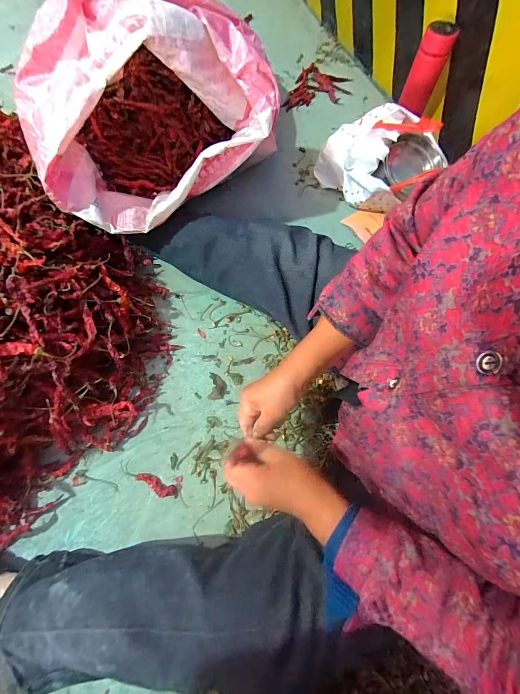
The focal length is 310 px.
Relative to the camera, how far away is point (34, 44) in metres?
0.425

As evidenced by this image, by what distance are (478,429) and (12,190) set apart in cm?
73.1

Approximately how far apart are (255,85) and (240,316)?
0.372 m

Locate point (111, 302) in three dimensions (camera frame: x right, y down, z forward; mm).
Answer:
(-250, -75, 516)

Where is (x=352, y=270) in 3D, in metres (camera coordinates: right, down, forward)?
(0.107, -0.088, 0.356)

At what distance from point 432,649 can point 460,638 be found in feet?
0.081

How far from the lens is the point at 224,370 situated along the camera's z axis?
572 millimetres

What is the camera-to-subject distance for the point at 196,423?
0.537 meters

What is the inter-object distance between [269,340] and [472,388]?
422mm

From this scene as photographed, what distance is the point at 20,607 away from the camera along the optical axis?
376 mm

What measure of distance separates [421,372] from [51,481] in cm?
55.6

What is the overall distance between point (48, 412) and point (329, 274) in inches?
18.72

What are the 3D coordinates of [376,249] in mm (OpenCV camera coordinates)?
(130, -108, 343)

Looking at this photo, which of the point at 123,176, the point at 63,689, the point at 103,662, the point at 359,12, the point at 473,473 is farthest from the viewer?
the point at 359,12

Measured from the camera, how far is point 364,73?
93.0cm

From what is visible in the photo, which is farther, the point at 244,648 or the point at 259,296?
the point at 259,296

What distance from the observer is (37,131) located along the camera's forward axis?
0.440 metres

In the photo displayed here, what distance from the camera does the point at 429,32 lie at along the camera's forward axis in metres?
0.614

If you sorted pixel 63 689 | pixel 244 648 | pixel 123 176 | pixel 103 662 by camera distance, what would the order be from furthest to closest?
pixel 123 176
pixel 63 689
pixel 103 662
pixel 244 648

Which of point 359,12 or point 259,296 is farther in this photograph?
point 359,12

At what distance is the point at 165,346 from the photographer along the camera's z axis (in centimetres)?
57.9

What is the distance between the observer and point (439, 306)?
223 millimetres

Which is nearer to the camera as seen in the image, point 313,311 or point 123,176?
point 313,311
